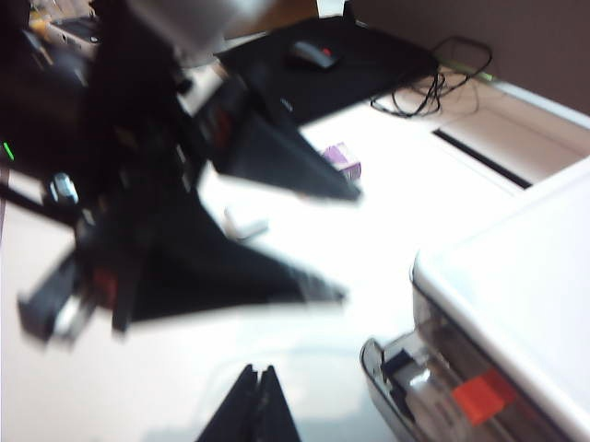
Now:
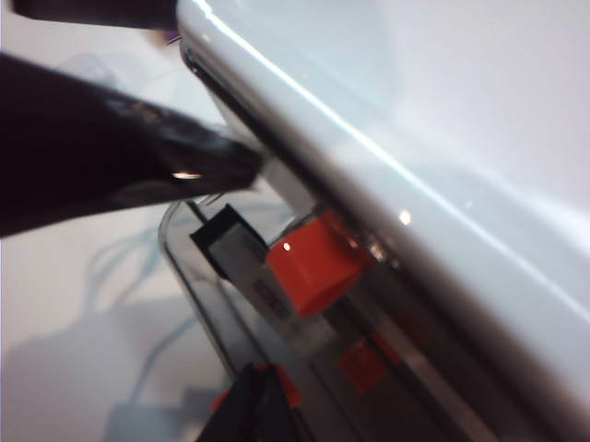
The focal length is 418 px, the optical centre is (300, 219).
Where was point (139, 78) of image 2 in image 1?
[277, 226]
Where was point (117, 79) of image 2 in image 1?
[263, 225]
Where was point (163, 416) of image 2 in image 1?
out of view
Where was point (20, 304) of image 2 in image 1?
[184, 385]
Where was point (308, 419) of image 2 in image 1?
out of view
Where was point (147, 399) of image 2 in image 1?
out of view
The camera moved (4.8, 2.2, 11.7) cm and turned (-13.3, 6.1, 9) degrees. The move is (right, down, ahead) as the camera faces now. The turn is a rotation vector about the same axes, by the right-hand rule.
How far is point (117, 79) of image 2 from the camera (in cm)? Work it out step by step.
Same point in image 1: (263, 225)
Lens distortion: small
Corrected for the turn = (263, 225) rotated by (13.3, -6.1, -9) degrees = (210, 136)
Parallax in x = 210 - 117 = 93 px
Pixels from centre = 210 - 300 = -90 px
Depth = (focal length * move right - pixels from centre * move ahead) / parallax = (418 * 4.8 - (-90) * 11.7) / 93 = (2006.4 - (-1053)) / 93 = 3059.4 / 93 = 32.9 cm
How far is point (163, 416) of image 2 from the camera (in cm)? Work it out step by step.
Same point in image 1: out of view, so can't triangulate
Depth by eye ≈ 20.4 cm
